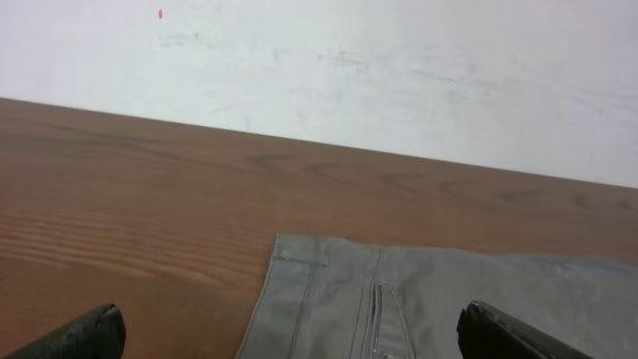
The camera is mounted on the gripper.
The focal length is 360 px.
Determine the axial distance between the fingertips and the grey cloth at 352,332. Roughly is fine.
146 millimeters
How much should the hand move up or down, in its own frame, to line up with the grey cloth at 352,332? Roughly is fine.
down 161 millimeters
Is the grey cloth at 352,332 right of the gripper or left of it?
right
